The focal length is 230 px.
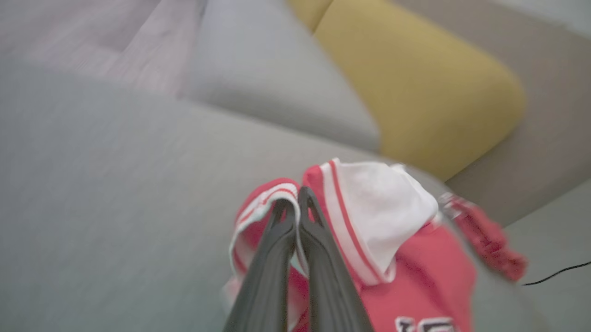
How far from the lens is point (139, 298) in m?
0.124

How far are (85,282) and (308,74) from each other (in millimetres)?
663

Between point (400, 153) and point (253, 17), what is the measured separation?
2.260 ft

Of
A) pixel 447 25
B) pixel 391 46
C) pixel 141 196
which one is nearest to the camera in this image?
pixel 141 196

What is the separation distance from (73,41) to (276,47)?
2.526 feet

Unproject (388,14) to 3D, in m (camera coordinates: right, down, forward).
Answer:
(0.361, -0.626, 0.854)

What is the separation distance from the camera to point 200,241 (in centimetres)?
16.3

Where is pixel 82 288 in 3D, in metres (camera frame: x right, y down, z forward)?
(-0.114, 0.060, 0.114)

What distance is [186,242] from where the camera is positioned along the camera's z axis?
15.7 centimetres

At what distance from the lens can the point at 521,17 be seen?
0.726 meters

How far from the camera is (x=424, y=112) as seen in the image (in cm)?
66.1

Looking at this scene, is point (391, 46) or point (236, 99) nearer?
point (236, 99)

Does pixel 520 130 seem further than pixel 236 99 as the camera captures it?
Yes

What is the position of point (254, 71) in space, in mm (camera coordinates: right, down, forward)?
(-94, -238, 510)

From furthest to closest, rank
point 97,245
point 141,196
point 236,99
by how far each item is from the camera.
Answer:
point 236,99, point 141,196, point 97,245

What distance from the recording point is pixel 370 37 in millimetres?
882

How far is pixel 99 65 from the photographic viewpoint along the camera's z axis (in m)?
0.764

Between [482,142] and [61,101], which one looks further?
[482,142]

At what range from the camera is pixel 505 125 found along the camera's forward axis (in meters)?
0.729

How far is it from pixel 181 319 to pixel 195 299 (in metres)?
0.013

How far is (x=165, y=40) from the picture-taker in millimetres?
1091

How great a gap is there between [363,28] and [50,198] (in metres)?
1.105

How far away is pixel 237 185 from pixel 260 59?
1.478 ft
